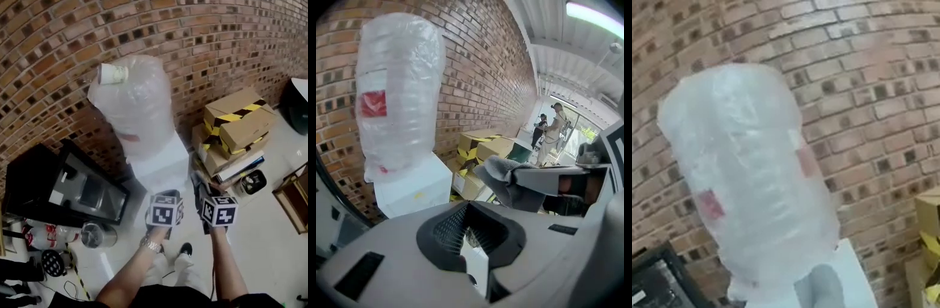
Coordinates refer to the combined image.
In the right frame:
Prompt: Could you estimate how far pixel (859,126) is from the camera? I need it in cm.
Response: 64.3cm

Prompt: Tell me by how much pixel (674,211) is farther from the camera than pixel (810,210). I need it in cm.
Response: 31.5cm

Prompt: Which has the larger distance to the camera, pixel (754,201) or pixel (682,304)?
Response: pixel (682,304)

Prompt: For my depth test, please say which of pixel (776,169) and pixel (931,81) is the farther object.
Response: pixel (931,81)

